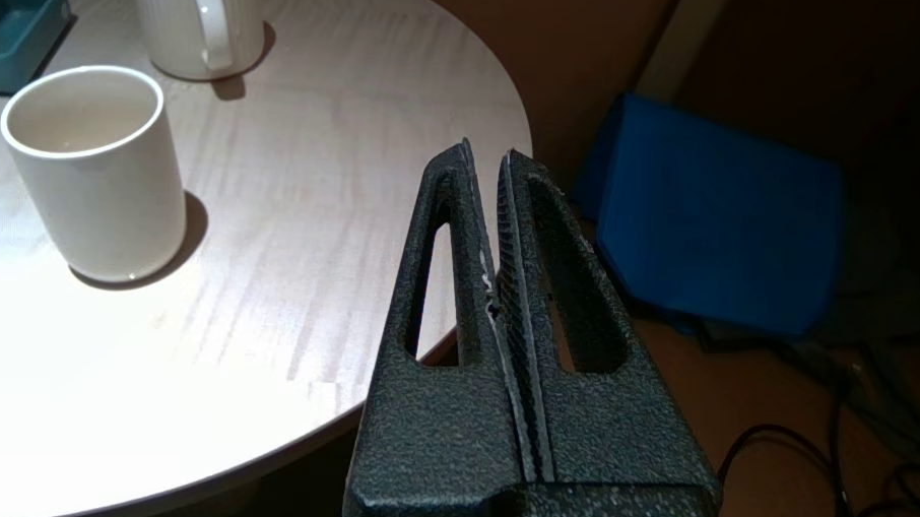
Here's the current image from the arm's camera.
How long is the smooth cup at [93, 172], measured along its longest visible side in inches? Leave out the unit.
4.6
